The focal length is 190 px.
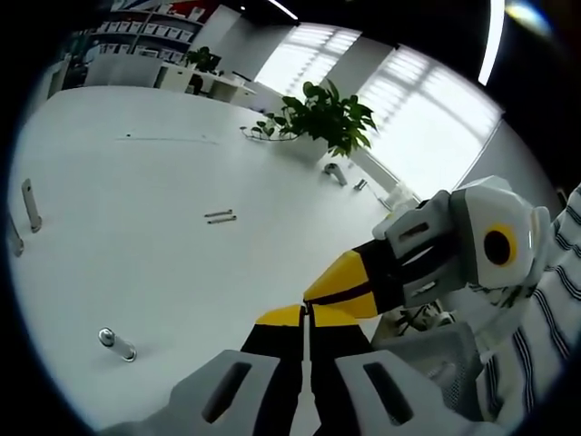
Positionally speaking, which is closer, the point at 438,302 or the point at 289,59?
the point at 438,302

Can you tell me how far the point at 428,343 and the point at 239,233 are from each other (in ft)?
1.080

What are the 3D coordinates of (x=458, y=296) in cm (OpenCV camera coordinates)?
(121.4, 57.6, 104.5)

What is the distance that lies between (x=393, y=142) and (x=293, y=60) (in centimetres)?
239.6

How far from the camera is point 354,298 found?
4.68 inches

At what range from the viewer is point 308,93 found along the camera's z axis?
0.684m

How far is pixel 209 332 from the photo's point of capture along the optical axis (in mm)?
154

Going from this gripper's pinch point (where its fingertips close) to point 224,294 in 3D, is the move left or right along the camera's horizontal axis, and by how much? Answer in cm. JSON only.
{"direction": "left", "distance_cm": 9.3}

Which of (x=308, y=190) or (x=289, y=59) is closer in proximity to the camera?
(x=308, y=190)

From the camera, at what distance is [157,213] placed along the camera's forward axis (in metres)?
0.211

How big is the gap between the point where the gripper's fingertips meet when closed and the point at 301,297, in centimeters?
15.3

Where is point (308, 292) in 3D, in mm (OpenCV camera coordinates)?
(4, 48, 126)

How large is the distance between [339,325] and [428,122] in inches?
100.17

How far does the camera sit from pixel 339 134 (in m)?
0.682

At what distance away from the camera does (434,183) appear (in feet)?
6.061

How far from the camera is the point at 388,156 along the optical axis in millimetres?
2082

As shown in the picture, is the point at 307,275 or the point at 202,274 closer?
the point at 202,274

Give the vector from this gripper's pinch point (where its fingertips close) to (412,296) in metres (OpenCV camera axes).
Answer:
(0.077, -0.004, 0.001)

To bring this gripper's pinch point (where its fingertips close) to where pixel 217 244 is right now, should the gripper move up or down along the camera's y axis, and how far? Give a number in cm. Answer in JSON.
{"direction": "up", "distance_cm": 2.8}

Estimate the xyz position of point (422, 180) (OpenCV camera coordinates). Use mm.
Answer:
(1414, -495, 1920)

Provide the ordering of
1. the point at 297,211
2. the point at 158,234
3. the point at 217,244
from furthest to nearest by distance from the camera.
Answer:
1. the point at 297,211
2. the point at 217,244
3. the point at 158,234

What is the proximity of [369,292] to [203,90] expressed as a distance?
166.33 inches

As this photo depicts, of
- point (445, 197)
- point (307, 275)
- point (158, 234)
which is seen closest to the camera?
point (445, 197)

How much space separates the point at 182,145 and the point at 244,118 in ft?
1.864

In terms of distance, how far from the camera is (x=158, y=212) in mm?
212

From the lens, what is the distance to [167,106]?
0.462m

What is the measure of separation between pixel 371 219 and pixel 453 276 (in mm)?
647
